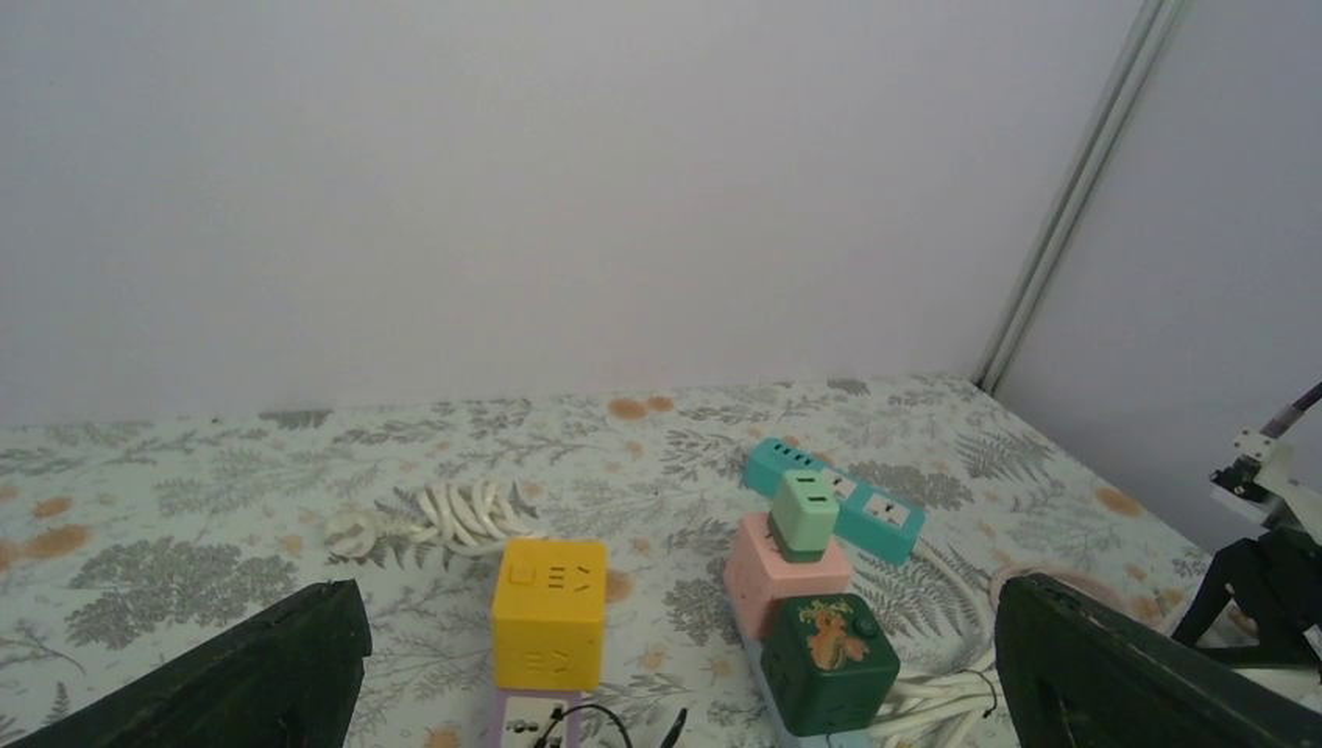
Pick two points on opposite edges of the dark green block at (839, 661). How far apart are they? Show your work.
Real size ~ 7.5 cm
Edge pixels: (765, 671), (895, 655)
Size in the image = sqrt((895 - 765)**2 + (671 - 655)**2) = 131 px
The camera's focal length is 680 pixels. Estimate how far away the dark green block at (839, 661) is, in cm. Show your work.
Distance from the camera = focal length * real size / size in the image = 680 * 7.5 / 131 = 38.9 cm
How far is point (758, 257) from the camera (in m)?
0.709
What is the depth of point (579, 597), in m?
0.363
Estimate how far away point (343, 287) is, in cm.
56.7
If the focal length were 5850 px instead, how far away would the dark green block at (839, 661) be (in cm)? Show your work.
Distance from the camera = focal length * real size / size in the image = 5850 * 7.5 / 131 = 334.9 cm
